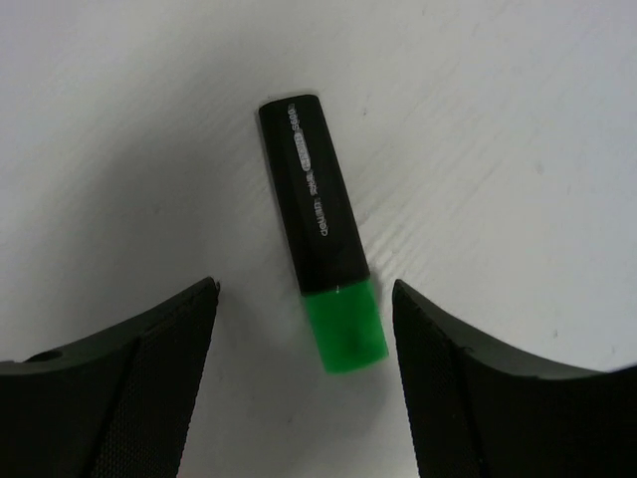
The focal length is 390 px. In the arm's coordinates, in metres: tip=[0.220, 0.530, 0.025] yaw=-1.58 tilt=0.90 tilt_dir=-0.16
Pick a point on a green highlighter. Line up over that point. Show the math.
Green highlighter: at (323, 239)
Going straight down, the gripper lands at: (302, 288)
Error right in the image ≈ 0.006 m
Error up in the image ≈ 0.018 m
Image right, in the arm's axes = (cos(yaw), sin(yaw)) = (cos(-1.58), sin(-1.58)) = (-0.009, -1.000)
Image up, in the arm's axes = (-sin(yaw), cos(yaw)) = (1.000, -0.009)
Move = error right × image right + error up × image up = 0.006 × (-0.009, -1.000) + 0.018 × (1.000, -0.009) = (0.018, -0.006) m
New position = tip + move = (0.220, 0.530) + (0.018, -0.006) = (0.238, 0.524) m
Distance to move = √(0.018² + (-0.006)²) = 0.019 m
Lined up before the move (within 0.02 m)? 0.019 < 0.02, so yes
